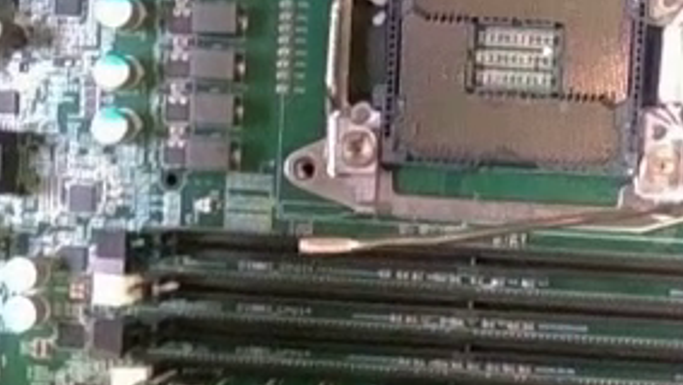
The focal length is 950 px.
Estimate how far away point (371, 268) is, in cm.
22.2
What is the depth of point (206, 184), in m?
0.22
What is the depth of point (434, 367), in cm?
22.3
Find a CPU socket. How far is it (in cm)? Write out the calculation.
Location: (501, 59)
Edge pixels: (385, 50), (640, 63)
Size in the image = sqrt((640 - 385)^2 + (63 - 50)^2) = 255 px
True size ≈ 5.8 cm
Distance from the camera = focal length * true size / size in the image = 950 * 5.8 / 255 = 21.6 cm
